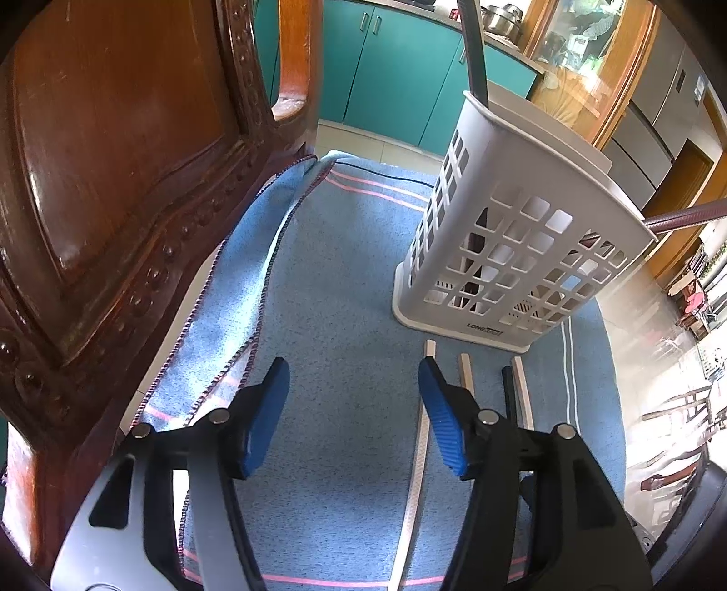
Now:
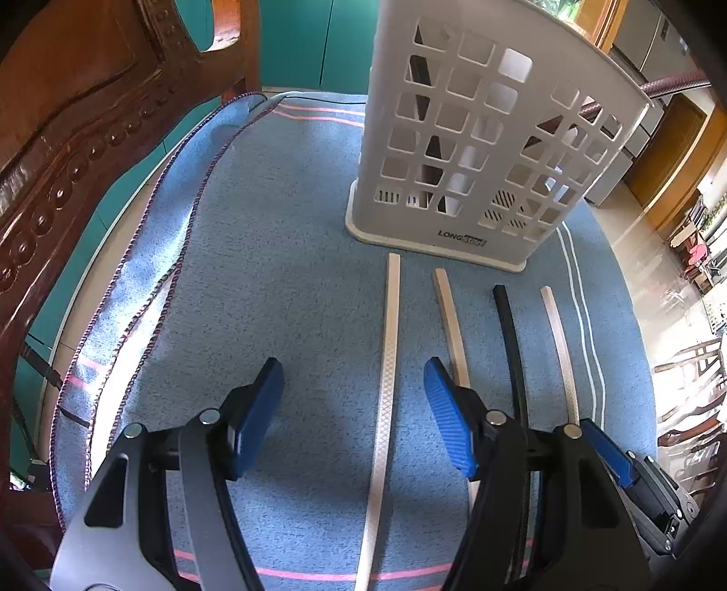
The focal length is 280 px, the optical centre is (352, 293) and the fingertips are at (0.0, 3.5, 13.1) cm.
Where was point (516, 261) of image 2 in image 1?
[523, 345]
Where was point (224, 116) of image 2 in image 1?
[281, 178]
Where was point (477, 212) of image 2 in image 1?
[500, 314]
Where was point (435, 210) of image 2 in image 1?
[468, 310]
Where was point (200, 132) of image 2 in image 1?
[262, 195]
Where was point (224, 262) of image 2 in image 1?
[295, 339]
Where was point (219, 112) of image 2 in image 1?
[279, 176]
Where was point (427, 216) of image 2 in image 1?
[461, 313]
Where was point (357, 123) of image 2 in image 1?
[401, 202]
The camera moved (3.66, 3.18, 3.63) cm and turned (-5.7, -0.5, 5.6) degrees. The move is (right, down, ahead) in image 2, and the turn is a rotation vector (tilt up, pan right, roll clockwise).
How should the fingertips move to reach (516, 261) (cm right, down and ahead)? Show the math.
Match in image 1: (523, 345)
Lens distortion: too large to triangulate
Depth by eye ≈ 17.0 cm
Right of the camera ≈ 11.5 cm
Down from the camera ≈ -2.2 cm
From the fingertips = (right, down, depth) - fingertips = (11.5, -2.2, 17.0) - (0.0, 3.5, 13.1) = (11.5, -5.7, 3.9) cm
Would closing now pinch that exact spot? no
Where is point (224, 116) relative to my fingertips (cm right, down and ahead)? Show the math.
Match in image 1: (281, 178)
Lens distortion: too large to triangulate
Depth by eye ≈ 18.2 cm
Right of the camera ≈ -10.7 cm
Down from the camera ≈ -14.8 cm
From the fingertips = (right, down, depth) - fingertips = (-10.7, -14.8, 18.2) - (0.0, 3.5, 13.1) = (-10.7, -18.3, 5.1) cm
Would closing now pinch that exact spot? no
